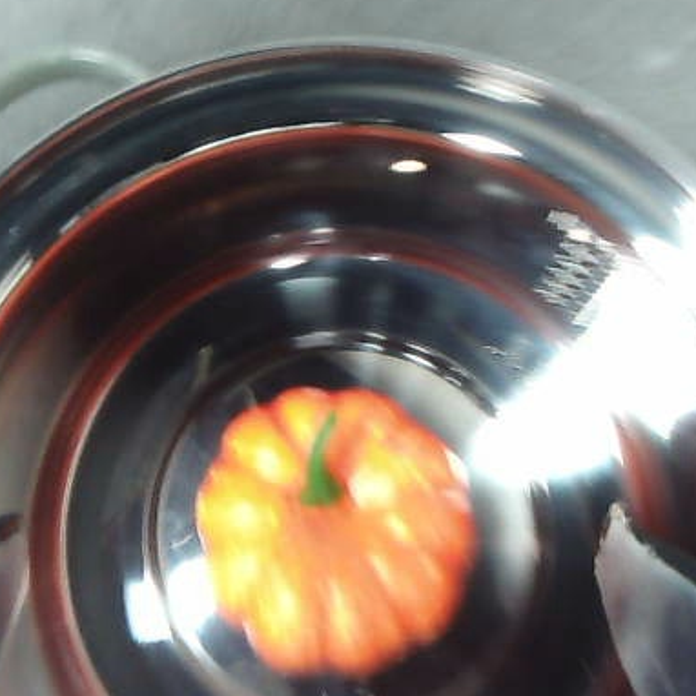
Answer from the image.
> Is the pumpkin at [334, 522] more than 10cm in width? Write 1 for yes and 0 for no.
0
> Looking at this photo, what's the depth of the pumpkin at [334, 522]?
8.4in
